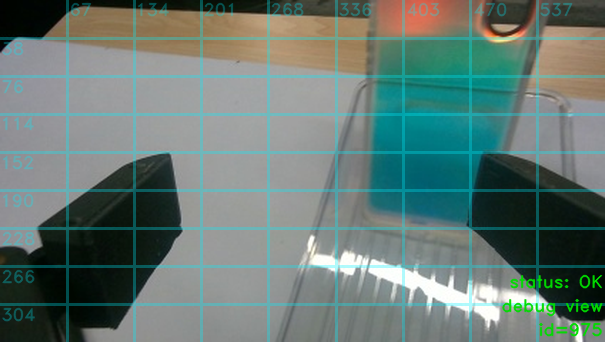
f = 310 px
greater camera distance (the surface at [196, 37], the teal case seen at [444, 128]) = The surface at [196, 37].
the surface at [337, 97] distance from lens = 268 millimetres.
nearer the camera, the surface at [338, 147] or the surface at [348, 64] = The surface at [338, 147].
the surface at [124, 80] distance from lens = 355 millimetres.
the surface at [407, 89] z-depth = 161 millimetres.
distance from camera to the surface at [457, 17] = 138 millimetres.
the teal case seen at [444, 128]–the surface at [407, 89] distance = 29 millimetres.
